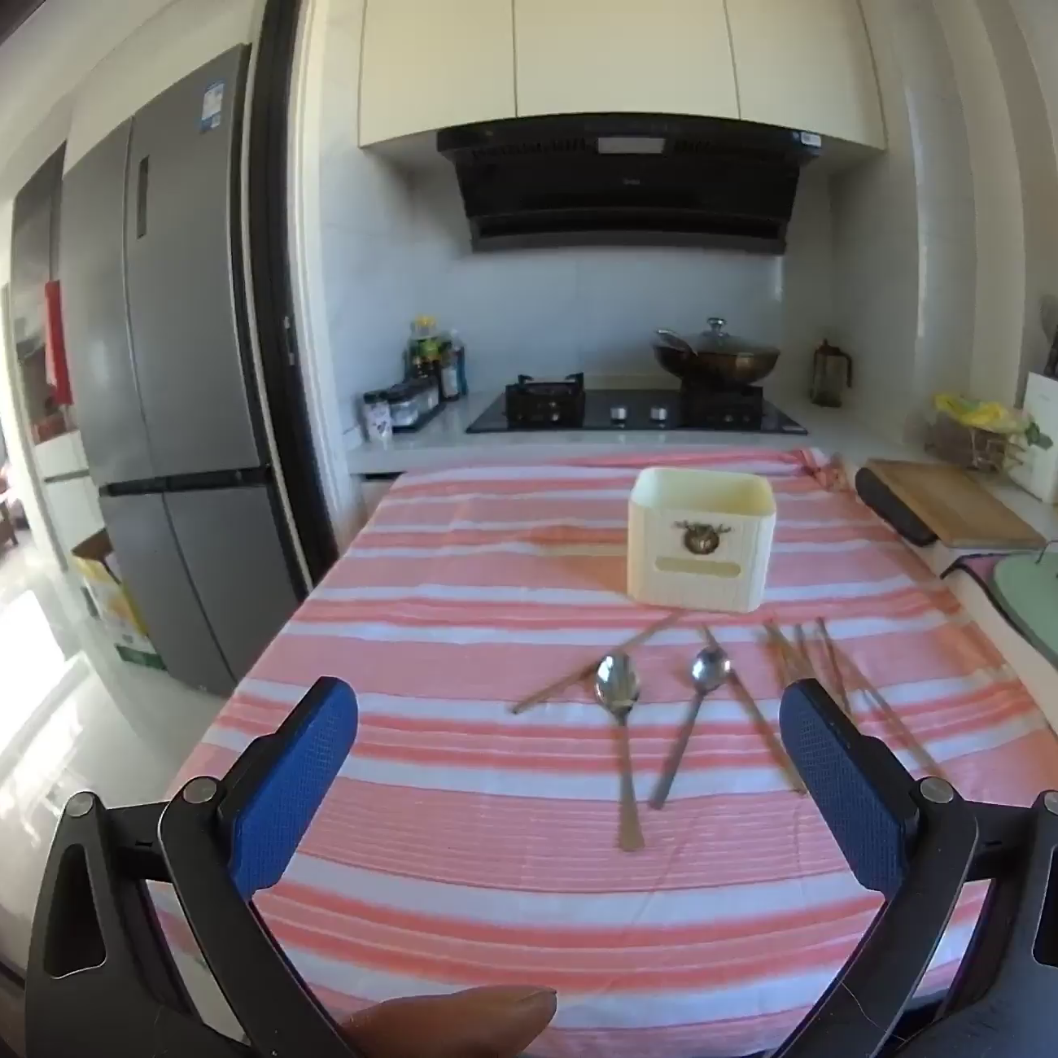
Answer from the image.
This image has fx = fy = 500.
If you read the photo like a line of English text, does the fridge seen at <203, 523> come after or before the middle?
before
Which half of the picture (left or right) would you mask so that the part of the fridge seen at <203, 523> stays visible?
right
